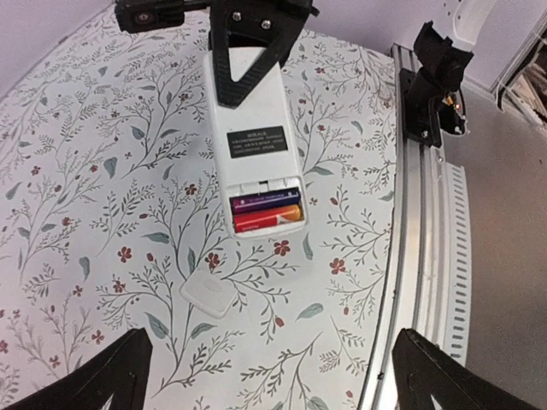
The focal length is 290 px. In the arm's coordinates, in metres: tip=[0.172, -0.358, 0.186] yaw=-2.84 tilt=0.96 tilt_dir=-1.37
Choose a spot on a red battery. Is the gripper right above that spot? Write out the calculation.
Red battery: pixel (268, 218)
Spot straight below the gripper: (244, 352)
Error right in the image ≈ 0.005 m
Error up in the image ≈ 0.079 m
Image right, in the arm's axes = (cos(yaw), sin(yaw)) = (cos(-2.84), sin(-2.84)) = (-0.955, -0.297)
Image up, in the arm's axes = (-sin(yaw), cos(yaw)) = (0.297, -0.955)
Move = error right × image right + error up × image up = 0.005 × (-0.955, -0.297) + 0.079 × (0.297, -0.955) = (0.019, -0.077) m
New position = tip + move = (0.172, -0.358) + (0.019, -0.077) = (0.191, -0.435) m
Distance to move = √(0.019² + (-0.077)²) = 0.079 m
Lined up (within 0.02 m)? 0.079 ≥ 0.02, so no
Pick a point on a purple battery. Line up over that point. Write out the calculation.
Purple battery: pixel (255, 202)
Spot straight below the gripper: (244, 352)
Error right in the image ≈ -0.003 m
Error up in the image ≈ 0.087 m
Image right, in the arm's axes = (cos(yaw), sin(yaw)) = (cos(-2.84), sin(-2.84)) = (-0.955, -0.297)
Image up, in the arm's axes = (-sin(yaw), cos(yaw)) = (0.297, -0.955)
Move = error right × image right + error up × image up = -0.003 × (-0.955, -0.297) + 0.087 × (0.297, -0.955) = (0.029, -0.082) m
New position = tip + move = (0.172, -0.358) + (0.029, -0.082) = (0.201, -0.440) m
Distance to move = √(0.029² + (-0.082)²) = 0.087 m
Lined up before moving (within 0.02 m)? 0.087 ≥ 0.02, so no
